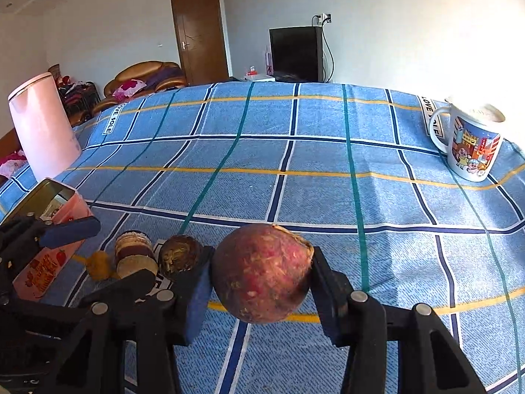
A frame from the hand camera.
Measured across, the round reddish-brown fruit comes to four centimetres.
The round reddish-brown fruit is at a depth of nine centimetres.
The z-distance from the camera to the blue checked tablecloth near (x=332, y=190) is twenty-two centimetres.
